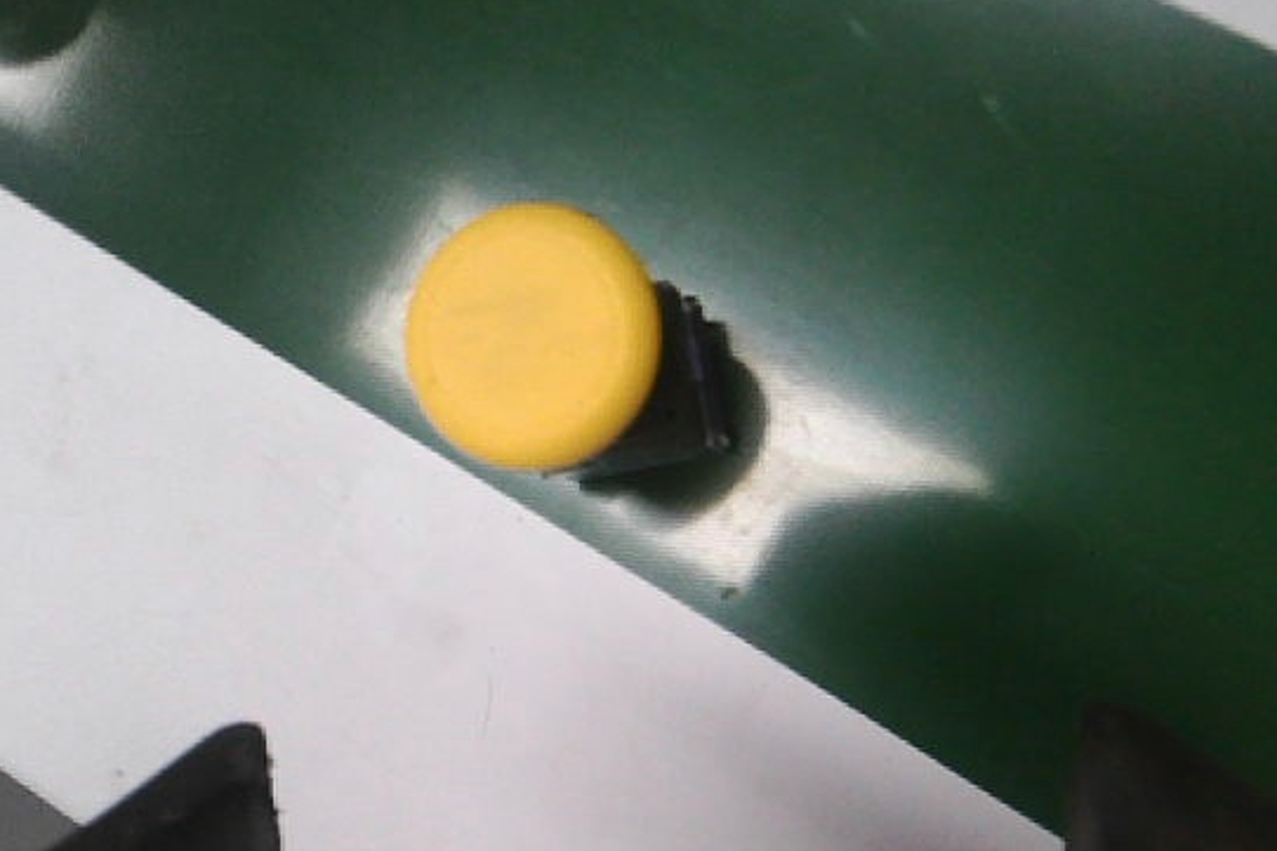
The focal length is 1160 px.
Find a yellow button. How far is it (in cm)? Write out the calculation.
Position in the image: (531, 338)
Edges: (533, 203), (533, 467)
Span in pixels = 467 - 203 = 264 px
Real span ≈ 3.8 cm
Depth = focal length * real span / span in pixels = 1160 * 3.8 / 264 = 16.7 cm
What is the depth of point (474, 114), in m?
0.247
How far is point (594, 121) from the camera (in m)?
0.242
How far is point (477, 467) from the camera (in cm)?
24.6
